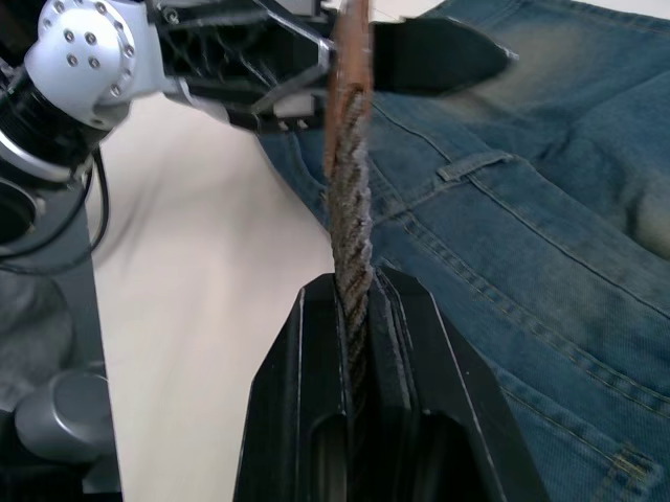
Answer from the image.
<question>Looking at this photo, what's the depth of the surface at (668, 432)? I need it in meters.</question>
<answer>0.168m</answer>
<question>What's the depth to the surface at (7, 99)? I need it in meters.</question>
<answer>0.205m</answer>
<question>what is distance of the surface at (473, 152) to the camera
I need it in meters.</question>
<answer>0.268m</answer>
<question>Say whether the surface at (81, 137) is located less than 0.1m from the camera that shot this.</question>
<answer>no</answer>
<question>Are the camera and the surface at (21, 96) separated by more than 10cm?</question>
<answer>yes</answer>
